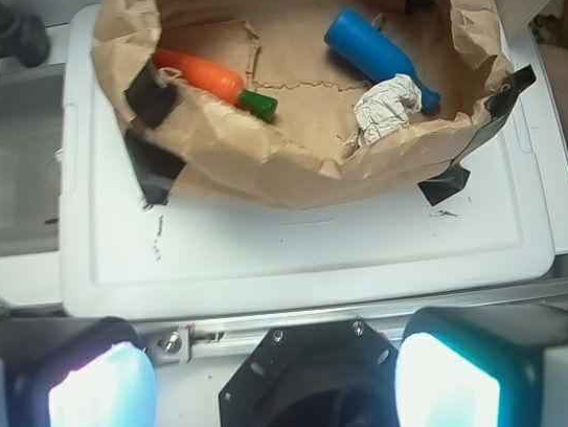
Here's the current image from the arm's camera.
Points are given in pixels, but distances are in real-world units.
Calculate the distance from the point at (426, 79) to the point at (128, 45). 9.5 inches
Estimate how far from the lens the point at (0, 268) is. 11.3 inches
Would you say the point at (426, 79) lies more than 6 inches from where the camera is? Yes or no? yes
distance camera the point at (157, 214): 11.2 inches
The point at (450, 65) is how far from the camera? 11.4 inches
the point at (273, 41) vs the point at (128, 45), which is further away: the point at (273, 41)
